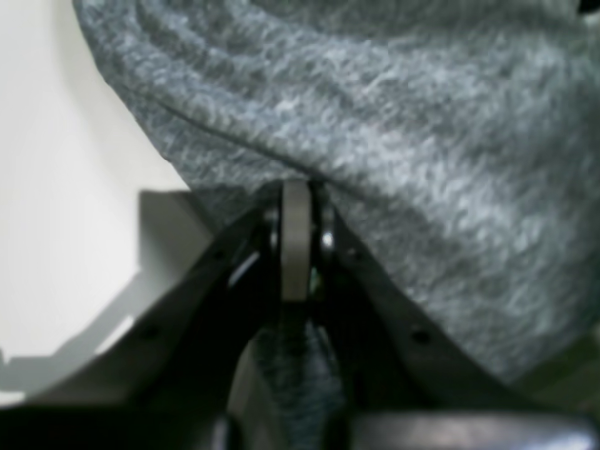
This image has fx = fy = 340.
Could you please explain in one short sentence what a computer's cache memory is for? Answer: Cache memory keeps frequently used data close to the processor so it can be reached quickly.
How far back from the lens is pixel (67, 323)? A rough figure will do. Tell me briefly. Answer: It's 12 cm away.
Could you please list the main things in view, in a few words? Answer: Heathered grey fabric, dark gripper, pale surface
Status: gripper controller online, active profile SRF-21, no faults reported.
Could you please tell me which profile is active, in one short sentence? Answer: The active profile is SRF-21.
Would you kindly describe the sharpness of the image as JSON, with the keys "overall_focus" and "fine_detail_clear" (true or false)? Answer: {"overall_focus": "soft", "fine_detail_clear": false}
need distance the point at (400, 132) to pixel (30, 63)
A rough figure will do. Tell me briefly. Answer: About 15 cm apart.
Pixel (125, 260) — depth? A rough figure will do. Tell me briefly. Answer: The depth is 13 cm.
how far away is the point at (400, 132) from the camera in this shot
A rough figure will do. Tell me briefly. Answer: The depth is 13 cm.
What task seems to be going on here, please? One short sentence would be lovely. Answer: A gripper seems to be handling a piece of fabric.
